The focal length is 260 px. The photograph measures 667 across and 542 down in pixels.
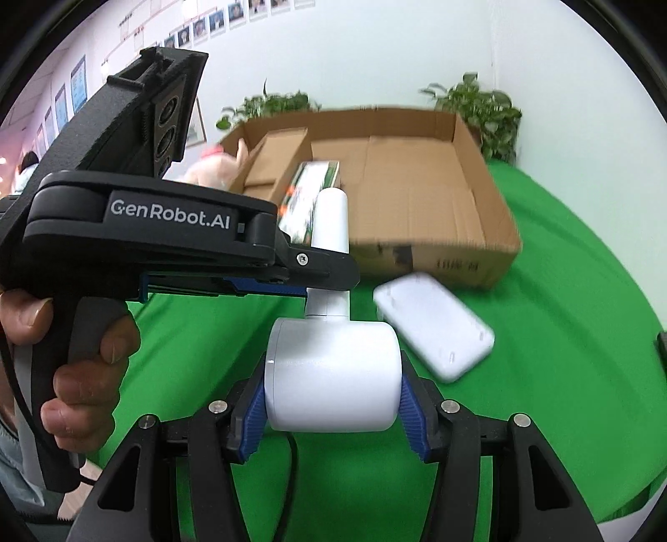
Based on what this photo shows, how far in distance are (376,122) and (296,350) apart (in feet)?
1.57

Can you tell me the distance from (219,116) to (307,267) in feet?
5.58

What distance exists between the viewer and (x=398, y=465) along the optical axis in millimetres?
145

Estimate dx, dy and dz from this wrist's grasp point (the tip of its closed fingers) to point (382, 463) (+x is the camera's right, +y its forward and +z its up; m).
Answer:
(0.033, 0.019, -0.090)

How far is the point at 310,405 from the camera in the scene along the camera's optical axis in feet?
0.33

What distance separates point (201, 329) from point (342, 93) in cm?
131.1

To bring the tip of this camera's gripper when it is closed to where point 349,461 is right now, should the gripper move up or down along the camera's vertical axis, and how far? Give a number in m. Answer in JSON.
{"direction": "down", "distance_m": 0.089}

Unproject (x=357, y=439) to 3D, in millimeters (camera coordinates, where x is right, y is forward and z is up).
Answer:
(17, 165, -113)

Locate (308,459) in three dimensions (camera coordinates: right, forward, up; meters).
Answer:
(-0.019, 0.157, -0.127)

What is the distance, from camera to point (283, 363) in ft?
0.34

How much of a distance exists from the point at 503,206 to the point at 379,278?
16.0 cm

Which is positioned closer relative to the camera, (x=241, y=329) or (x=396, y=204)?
(x=241, y=329)

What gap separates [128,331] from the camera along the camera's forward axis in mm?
84

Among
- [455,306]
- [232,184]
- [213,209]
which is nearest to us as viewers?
[213,209]

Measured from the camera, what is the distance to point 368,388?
0.329ft

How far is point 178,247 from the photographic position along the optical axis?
5.9 centimetres

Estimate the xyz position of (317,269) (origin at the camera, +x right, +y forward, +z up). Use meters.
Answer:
(-0.008, 0.114, 0.008)

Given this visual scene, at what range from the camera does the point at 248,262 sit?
0.08 meters

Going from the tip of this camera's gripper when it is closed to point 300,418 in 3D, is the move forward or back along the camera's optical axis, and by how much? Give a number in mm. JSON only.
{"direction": "back", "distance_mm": 29}

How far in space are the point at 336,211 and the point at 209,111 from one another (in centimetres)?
169.4

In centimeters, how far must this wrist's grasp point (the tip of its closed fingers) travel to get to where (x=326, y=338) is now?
2.1

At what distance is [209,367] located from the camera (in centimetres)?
22.4

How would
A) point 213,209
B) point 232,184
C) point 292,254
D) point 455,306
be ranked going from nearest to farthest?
1. point 213,209
2. point 292,254
3. point 455,306
4. point 232,184

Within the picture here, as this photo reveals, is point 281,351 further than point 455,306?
No

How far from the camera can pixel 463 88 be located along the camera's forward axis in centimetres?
74.8

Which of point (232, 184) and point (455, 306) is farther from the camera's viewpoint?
point (232, 184)

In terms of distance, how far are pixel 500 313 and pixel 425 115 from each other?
38.7 centimetres
